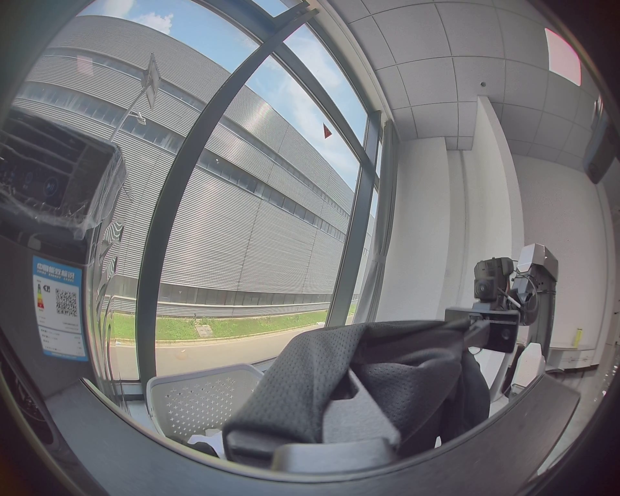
Is the gap between the camera and the spot at pixel (441, 158) smaller than 400 centimetres?
Yes

The spot at pixel (458, 191) closer than 120 centimetres to the lens?
No

Tell me how far it is between the spot at pixel (441, 158) and the spot at pixel (283, 220). A rough figure will do. Spell it out.
Two hundred twenty-two centimetres

Depth ordering question: the spot at pixel (400, 263) in front of the spot at pixel (254, 288) relative to the camera?
No

